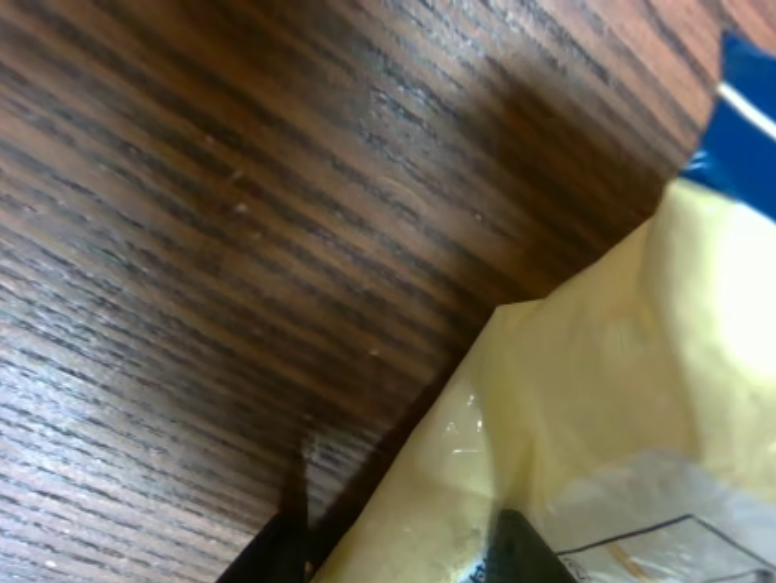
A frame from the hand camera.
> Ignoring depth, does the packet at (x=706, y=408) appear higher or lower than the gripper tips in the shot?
higher
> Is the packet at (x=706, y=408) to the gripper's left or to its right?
right
